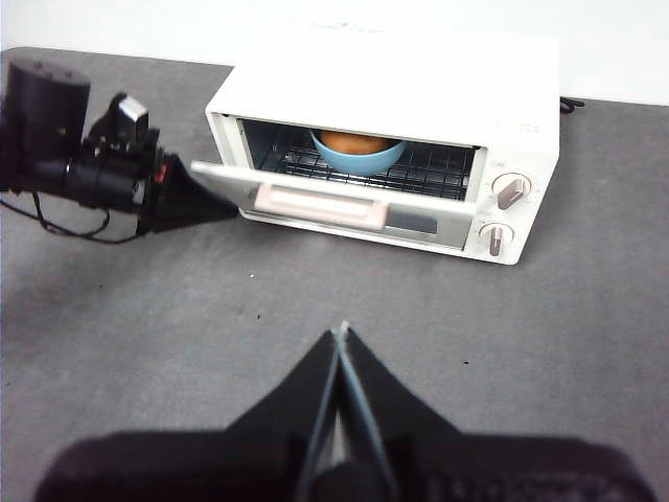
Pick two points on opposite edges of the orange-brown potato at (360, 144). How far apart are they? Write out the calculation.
True span ≈ 7.6 cm
Edges: (320, 140), (388, 148)
Span in the image = sqrt((388 - 320)^2 + (148 - 140)^2) = 68 px
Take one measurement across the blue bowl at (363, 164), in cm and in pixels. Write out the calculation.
True span ≈ 9.0 cm
Edges: (318, 151), (397, 160)
Span in the image = sqrt((397 - 318)^2 + (160 - 151)^2) = 80 px
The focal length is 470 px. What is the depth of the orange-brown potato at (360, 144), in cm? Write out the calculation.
Depth = focal length * true span / span in the image = 470 * 7.6 / 68 = 52.5 cm
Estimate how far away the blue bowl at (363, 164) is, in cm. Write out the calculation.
Depth = focal length * true span / span in the image = 470 * 9.0 / 80 = 52.9 cm
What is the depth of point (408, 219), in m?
0.555
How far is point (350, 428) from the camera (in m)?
0.103
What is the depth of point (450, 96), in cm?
48.8
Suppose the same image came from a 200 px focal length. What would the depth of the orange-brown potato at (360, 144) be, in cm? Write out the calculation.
Depth = focal length * true span / span in the image = 200 * 7.6 / 68 = 22.4 cm
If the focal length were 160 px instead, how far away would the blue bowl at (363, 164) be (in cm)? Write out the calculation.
Depth = focal length * true span / span in the image = 160 * 9.0 / 80 = 18.0 cm
